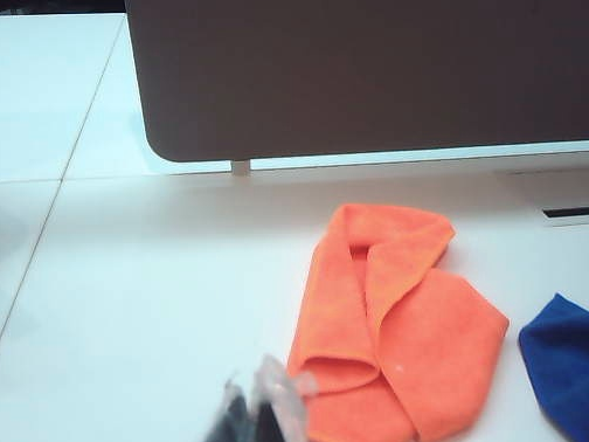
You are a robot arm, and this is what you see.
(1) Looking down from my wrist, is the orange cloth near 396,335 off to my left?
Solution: No
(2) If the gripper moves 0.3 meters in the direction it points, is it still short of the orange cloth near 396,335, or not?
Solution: No
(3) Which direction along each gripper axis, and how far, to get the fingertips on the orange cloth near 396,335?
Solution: 0.080 meters to the right; 0.201 meters down; 0.242 meters forward
